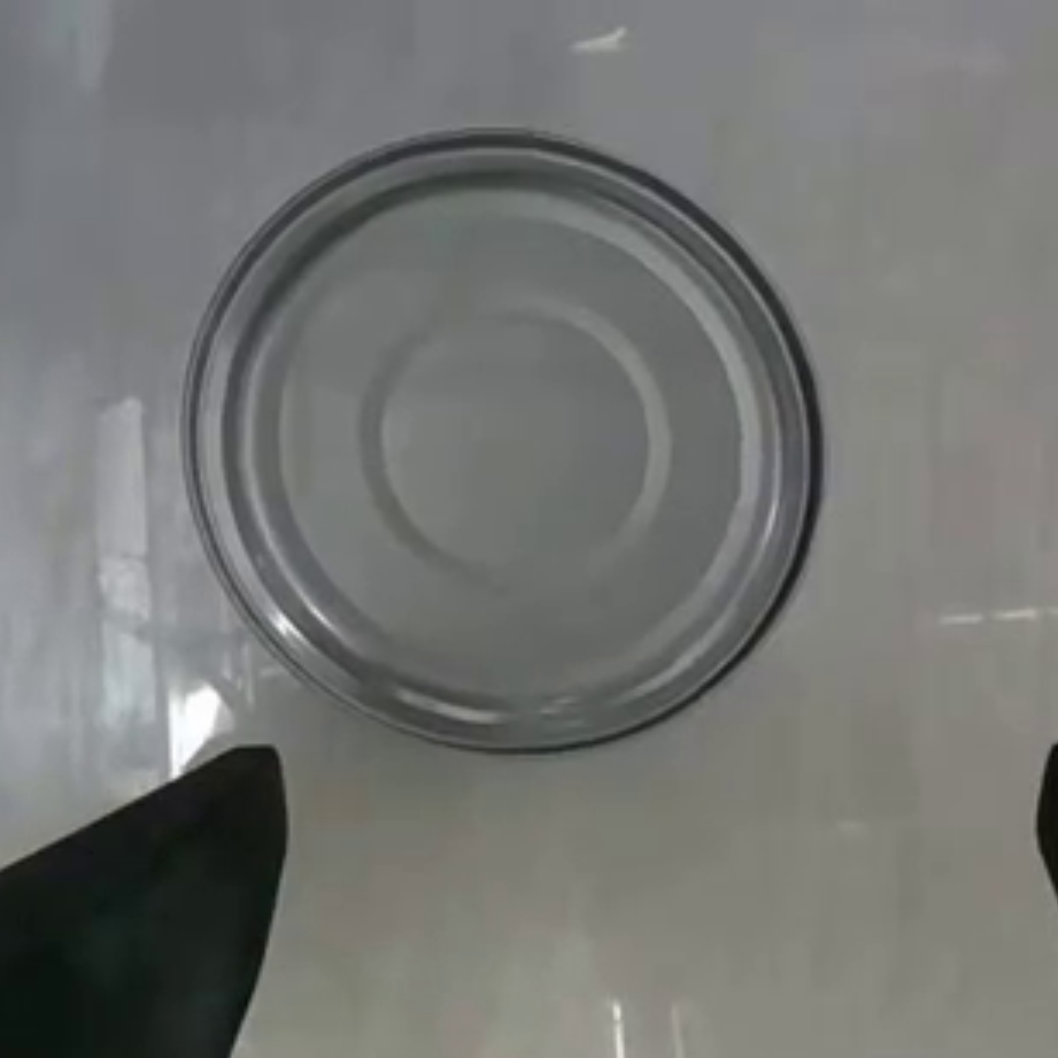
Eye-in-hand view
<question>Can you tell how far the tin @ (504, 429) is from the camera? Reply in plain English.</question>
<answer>The depth is 7 inches.</answer>
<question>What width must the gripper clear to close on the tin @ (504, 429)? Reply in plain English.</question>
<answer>4 inches, roughly.</answer>
